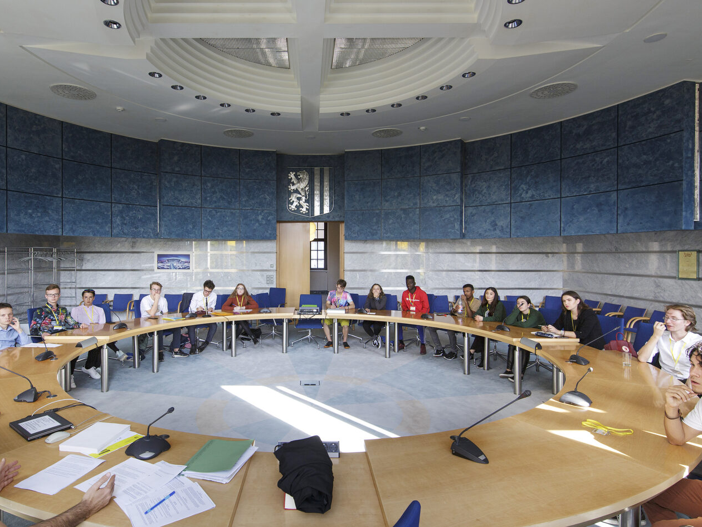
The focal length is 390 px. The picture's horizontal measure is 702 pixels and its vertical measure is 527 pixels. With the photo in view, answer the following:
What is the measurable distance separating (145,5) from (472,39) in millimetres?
3529

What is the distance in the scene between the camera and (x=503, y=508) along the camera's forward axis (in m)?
1.63

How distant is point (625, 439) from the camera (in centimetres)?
233

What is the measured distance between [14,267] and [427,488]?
770 centimetres

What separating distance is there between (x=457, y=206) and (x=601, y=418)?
19.6 ft

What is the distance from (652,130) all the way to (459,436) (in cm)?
584

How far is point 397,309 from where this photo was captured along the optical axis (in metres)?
7.59

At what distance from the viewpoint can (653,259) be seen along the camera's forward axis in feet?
21.6

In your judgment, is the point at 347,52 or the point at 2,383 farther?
the point at 347,52

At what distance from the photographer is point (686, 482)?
2.22m

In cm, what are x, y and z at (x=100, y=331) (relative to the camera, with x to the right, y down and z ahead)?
(-311, 84, 449)

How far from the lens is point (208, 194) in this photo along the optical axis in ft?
26.1

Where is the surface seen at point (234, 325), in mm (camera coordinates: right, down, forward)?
(-1911, 1013, 6124)

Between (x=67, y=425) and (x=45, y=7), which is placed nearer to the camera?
(x=67, y=425)

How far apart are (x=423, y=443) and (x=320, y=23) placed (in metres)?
3.98

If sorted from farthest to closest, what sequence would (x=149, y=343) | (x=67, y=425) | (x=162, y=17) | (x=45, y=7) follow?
(x=149, y=343) → (x=162, y=17) → (x=45, y=7) → (x=67, y=425)

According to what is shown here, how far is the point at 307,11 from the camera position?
381 cm

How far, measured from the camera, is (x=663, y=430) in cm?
244

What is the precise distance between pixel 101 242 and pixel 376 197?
19.4ft

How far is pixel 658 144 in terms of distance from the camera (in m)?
5.86

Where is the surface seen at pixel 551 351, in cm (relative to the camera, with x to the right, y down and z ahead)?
(207, 93, 437)

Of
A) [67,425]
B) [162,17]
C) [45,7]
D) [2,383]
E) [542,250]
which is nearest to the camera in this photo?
[67,425]

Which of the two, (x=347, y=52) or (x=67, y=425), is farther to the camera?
(x=347, y=52)
